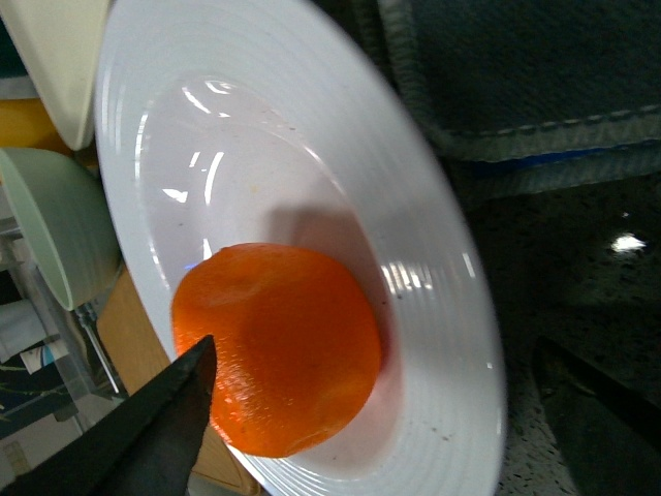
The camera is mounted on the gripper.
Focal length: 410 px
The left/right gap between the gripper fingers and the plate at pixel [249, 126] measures 0.04 m to the left.
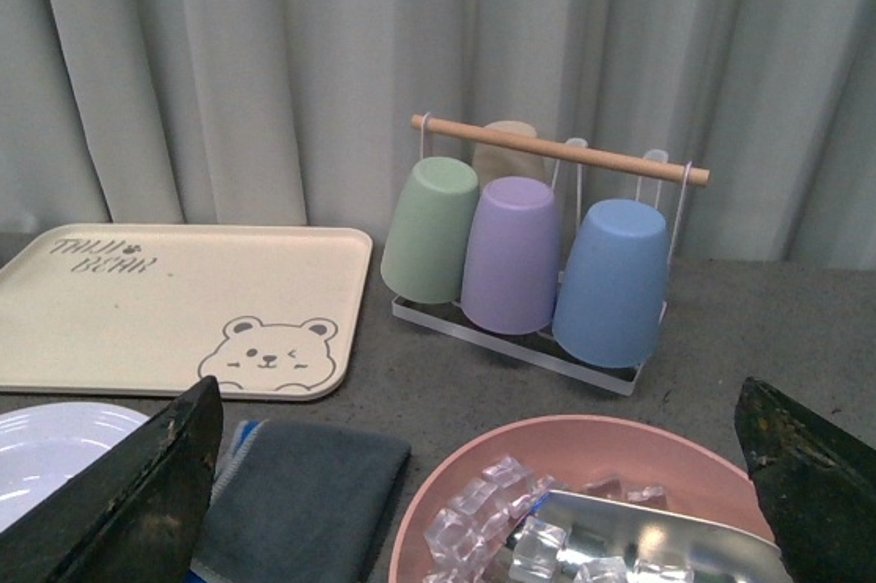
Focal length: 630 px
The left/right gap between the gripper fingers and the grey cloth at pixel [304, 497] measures 0.08 m to the left.
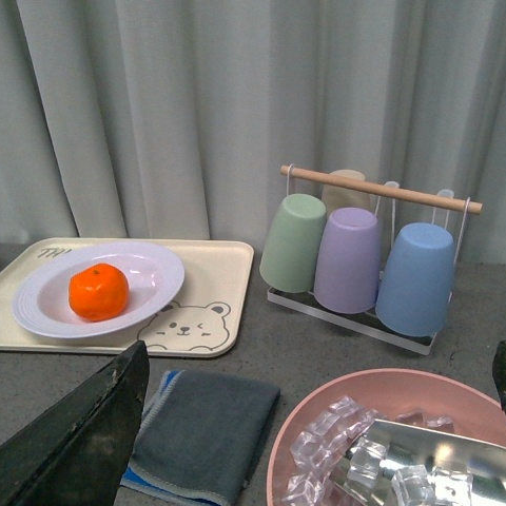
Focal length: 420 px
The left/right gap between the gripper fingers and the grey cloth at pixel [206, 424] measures 0.08 m to the left.
